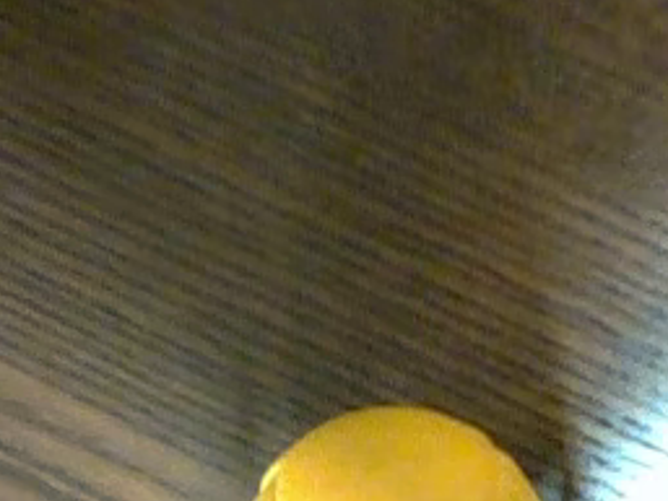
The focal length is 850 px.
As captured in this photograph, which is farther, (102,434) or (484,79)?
(102,434)

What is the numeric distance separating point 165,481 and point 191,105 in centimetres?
4.8

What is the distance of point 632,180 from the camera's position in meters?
0.081

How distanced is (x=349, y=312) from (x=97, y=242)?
0.029 meters

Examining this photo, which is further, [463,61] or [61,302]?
[61,302]

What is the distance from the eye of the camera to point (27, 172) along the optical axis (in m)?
0.096

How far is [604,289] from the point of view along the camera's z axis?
0.280 ft

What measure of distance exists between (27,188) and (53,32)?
0.058 feet

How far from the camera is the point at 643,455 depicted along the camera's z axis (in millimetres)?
91

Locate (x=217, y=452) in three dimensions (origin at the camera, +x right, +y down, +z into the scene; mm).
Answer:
(-14, 25, 104)

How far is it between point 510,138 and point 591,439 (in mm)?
35

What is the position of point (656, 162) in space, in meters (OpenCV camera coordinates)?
(0.031, -0.009, 0.080)

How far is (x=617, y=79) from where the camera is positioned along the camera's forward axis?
7.8cm

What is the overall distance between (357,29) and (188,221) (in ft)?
0.091

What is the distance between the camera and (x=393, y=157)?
8.6cm

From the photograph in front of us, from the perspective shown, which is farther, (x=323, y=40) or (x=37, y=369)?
(x=37, y=369)

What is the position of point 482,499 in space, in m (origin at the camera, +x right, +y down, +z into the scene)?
(0.014, 0.023, 0.077)

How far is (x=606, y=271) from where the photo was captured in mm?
85

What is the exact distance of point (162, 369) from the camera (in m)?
0.101

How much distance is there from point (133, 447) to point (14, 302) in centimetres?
2.3

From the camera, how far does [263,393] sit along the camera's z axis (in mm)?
99
